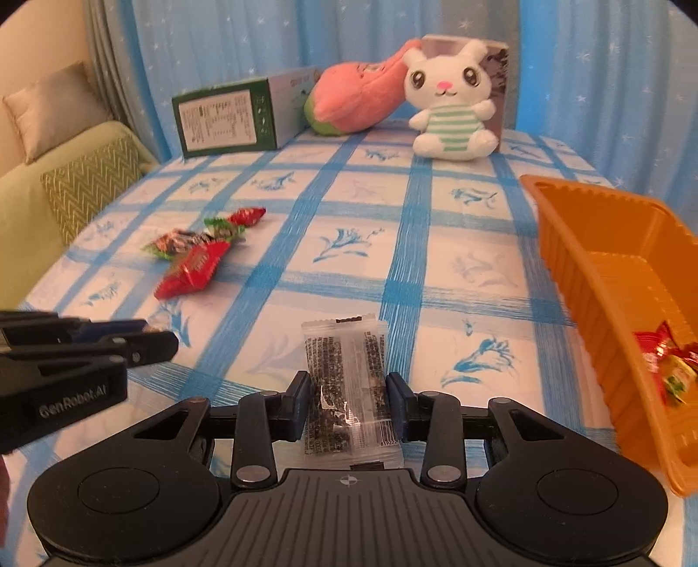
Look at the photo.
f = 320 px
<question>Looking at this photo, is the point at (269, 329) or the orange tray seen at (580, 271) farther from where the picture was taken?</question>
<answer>point at (269, 329)</answer>
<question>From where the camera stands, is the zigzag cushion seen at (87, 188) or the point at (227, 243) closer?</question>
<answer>point at (227, 243)</answer>
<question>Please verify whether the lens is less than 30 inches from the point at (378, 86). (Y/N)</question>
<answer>Y</answer>
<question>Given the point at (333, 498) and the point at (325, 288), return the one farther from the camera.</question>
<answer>point at (325, 288)</answer>
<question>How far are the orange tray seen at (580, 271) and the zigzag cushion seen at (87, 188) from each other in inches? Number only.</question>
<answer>51.1</answer>
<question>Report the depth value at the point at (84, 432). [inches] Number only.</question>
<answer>6.5</answer>
